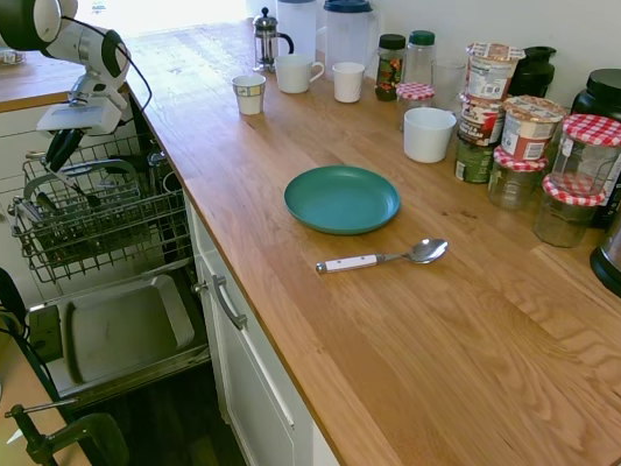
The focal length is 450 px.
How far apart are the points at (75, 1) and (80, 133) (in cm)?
30.3
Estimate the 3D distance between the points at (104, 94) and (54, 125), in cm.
13.7
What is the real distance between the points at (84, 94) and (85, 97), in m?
0.008
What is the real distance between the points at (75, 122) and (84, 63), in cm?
12.9
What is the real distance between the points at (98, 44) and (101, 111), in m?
0.139
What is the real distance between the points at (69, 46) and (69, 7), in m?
0.225
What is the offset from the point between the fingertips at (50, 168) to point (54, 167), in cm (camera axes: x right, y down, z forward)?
1.0, -0.2, -0.5
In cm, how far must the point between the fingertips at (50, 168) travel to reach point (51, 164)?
1.4
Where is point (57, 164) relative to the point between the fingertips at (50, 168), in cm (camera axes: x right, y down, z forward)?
1.4, -0.7, 0.1
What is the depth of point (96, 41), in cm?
94.8
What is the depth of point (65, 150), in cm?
95.2
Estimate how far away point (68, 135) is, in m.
0.963
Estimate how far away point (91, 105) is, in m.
0.981
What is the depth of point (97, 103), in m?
0.973
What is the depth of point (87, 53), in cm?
95.3
